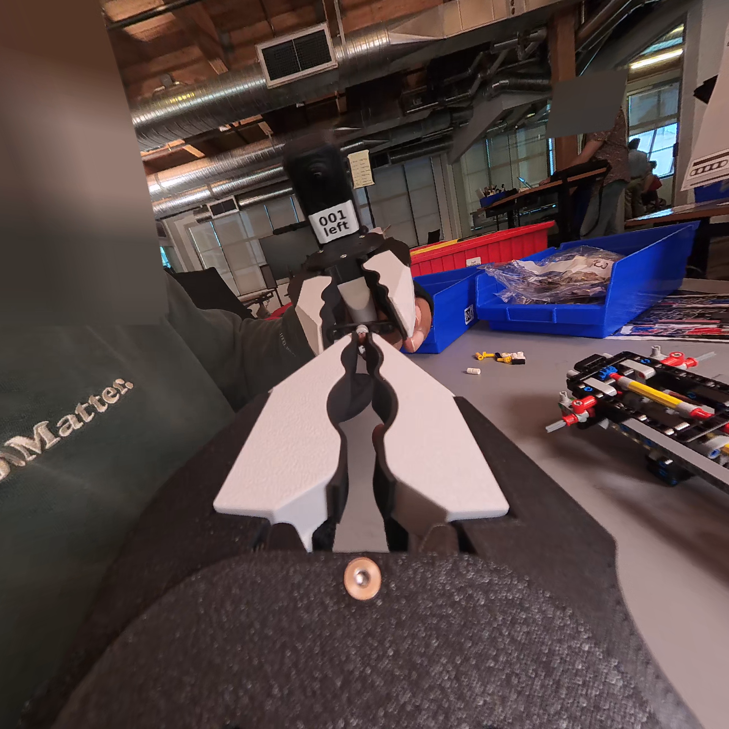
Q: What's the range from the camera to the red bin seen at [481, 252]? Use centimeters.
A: 84.1
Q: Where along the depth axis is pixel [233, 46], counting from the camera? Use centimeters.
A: 324.0
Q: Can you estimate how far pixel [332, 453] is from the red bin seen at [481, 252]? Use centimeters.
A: 89.6
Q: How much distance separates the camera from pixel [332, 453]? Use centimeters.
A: 7.6
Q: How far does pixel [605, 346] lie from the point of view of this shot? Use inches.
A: 15.7
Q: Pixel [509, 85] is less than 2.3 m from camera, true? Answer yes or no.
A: No.
